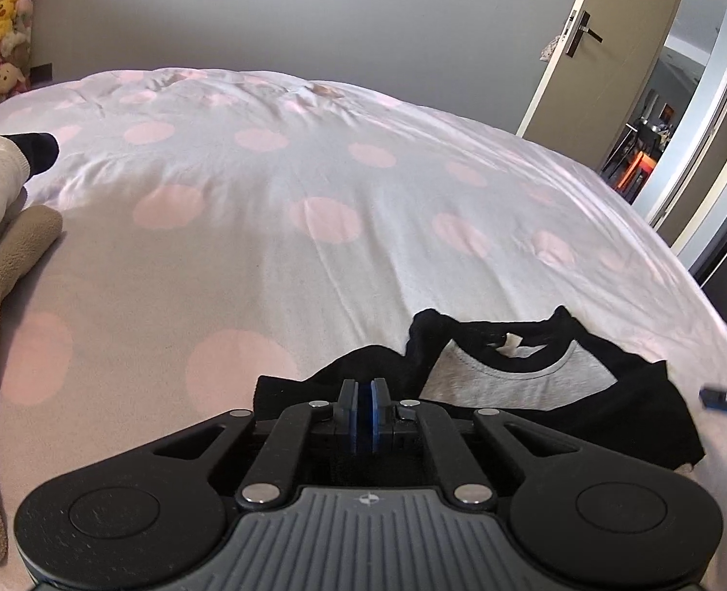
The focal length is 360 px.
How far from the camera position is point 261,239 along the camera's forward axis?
283 mm

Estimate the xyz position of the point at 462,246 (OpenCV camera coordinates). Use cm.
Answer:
(10.2, -5.0, 35.8)

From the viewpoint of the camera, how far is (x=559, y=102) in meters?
1.32

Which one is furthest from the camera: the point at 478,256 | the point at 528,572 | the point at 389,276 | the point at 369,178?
the point at 369,178

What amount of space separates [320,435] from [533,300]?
0.30 m

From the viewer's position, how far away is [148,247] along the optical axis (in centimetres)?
24.2

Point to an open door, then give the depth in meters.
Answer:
(608,51), 1.111 meters

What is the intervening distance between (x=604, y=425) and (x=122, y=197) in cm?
45.7

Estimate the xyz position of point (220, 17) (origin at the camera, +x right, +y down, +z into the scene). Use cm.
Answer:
(-55.5, -107.5, 100.5)

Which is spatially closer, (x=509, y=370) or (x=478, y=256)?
(x=509, y=370)

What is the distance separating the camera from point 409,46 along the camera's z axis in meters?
1.21

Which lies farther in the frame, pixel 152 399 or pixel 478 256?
pixel 478 256

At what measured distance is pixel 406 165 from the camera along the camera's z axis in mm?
466

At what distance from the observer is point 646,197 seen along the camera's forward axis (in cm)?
223.0

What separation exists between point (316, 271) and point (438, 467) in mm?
222

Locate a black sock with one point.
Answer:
(37, 147)

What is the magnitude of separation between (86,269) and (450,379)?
0.898ft

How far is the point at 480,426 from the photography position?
0.09m

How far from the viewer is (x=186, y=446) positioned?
0.247 feet
